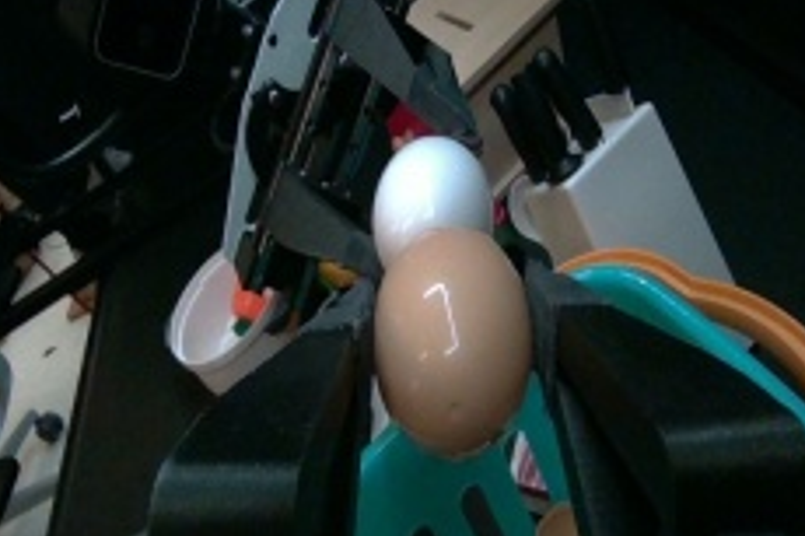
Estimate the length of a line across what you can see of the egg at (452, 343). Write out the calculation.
Physical span ≈ 3.4 cm
Opposite edges: (376, 343), (530, 343)
Apparent span = 530 - 376 = 154 px
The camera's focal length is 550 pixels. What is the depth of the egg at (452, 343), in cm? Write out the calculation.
Distance = focal length · physical span / apparent span = 550 · 3.4 / 154 = 12.1 cm
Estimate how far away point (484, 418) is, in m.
0.12
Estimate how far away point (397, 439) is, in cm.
27.5
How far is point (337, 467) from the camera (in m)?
0.11
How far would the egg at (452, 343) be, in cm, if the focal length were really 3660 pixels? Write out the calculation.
Distance = focal length · physical span / apparent span = 3660 · 3.4 / 154 = 80.8 cm
